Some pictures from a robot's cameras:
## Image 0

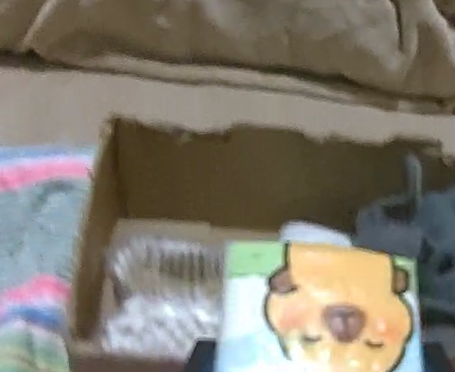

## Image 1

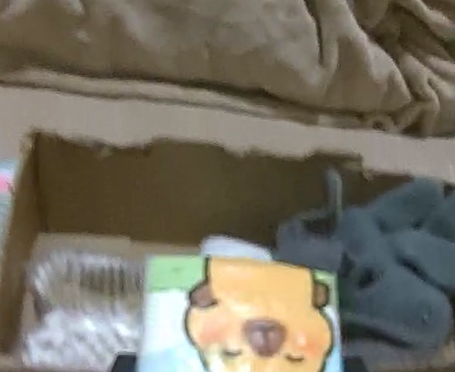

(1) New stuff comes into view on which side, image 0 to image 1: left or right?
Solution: Right.
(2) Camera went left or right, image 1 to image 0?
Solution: Left.
